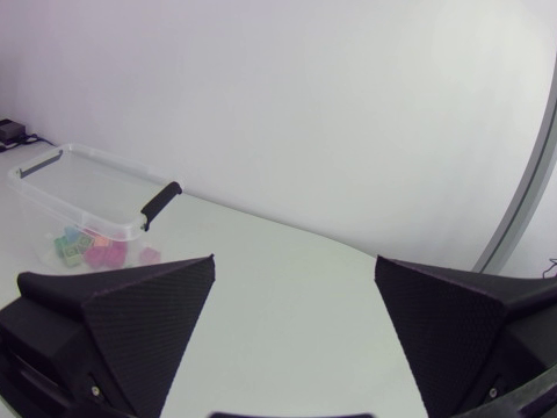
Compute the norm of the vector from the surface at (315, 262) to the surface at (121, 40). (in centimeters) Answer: 84.0
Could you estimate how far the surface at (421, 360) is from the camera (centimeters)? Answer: 6.3
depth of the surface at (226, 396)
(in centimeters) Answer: 28.1
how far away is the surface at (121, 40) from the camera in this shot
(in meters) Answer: 0.563
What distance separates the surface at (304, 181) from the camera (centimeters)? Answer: 69.5
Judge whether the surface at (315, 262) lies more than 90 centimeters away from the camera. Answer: No
